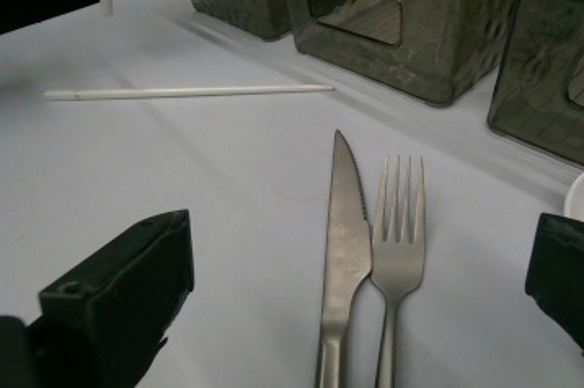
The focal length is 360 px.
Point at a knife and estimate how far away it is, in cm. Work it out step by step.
Pixel: (348, 248)
Edge pixels: (324, 260), (370, 264)
Size in pixels = √((370 − 324)² + (264 − 260)²) = 46 px
Physical size ≈ 2.0 cm
Depth = focal length × physical size / size in pixels = 360 × 2.0 / 46 = 15.7 cm
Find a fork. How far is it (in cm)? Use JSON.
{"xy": [398, 251], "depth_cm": 15.7}
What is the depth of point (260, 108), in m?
0.247
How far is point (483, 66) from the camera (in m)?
0.223
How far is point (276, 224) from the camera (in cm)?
17.8
